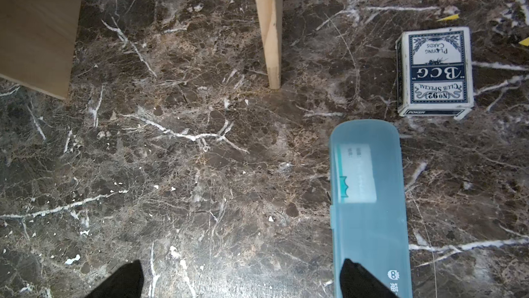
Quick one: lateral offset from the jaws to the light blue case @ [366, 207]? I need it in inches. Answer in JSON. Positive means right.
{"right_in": 5.7}

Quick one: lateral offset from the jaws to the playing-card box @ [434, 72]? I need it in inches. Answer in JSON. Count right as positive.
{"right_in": 8.8}

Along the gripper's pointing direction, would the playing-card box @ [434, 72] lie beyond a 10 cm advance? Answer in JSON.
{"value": true}

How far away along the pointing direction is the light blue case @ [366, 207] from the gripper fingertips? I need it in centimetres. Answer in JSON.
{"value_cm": 12.3}

